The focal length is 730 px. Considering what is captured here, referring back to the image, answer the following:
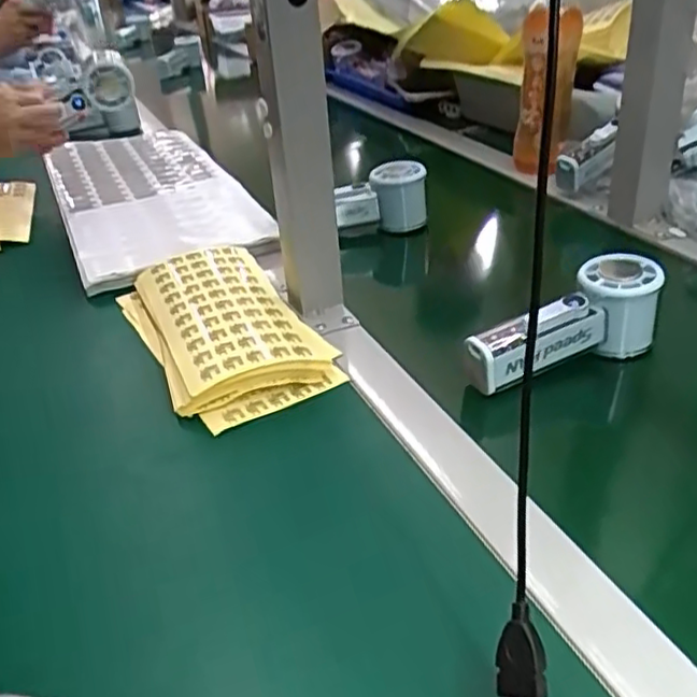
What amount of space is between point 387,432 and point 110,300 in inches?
12.28

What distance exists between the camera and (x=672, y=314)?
2.544 ft

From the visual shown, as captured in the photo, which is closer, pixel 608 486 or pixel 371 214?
pixel 371 214

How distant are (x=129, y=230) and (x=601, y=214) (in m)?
0.52

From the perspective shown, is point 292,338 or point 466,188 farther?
point 466,188

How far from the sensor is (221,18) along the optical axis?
1407mm

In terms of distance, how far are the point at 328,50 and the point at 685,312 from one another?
2.266 ft

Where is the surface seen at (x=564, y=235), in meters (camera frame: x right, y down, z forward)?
(0.241, -0.127, 0.814)

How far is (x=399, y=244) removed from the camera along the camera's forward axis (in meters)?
0.75

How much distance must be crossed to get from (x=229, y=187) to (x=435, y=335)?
61.4cm

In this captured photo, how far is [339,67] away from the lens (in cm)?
114.0

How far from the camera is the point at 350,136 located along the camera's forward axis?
1.47 metres

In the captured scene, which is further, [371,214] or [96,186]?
[96,186]

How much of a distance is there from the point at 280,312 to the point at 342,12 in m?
0.81

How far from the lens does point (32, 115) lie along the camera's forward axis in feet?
2.72

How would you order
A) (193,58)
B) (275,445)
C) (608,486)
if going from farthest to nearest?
(193,58) > (608,486) > (275,445)

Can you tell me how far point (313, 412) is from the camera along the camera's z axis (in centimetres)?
51.1

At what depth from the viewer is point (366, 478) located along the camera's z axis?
1.710ft

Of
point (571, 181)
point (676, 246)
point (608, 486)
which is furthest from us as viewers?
point (608, 486)

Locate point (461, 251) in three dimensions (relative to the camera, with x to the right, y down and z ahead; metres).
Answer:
(0.185, -0.159, 1.188)

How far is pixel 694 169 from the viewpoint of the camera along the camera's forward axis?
2.350 ft

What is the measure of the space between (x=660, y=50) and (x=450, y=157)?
0.42 metres

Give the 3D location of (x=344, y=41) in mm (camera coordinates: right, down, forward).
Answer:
(-6, -474, 1124)
